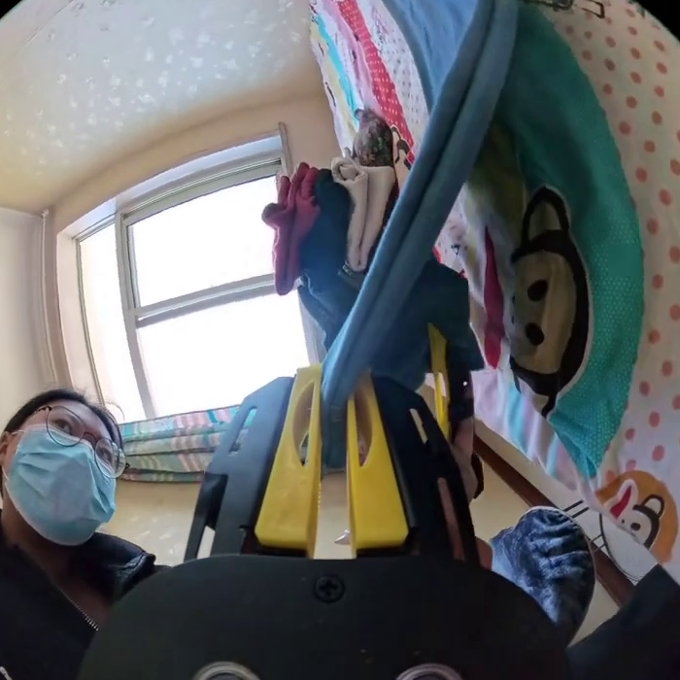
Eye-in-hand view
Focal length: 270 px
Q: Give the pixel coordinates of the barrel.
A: I can't find the barrel in this picture.
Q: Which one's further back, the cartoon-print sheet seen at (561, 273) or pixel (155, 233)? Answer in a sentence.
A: Pixel (155, 233), it's more distant.
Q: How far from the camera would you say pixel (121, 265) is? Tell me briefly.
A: Approximately 1.4 m.
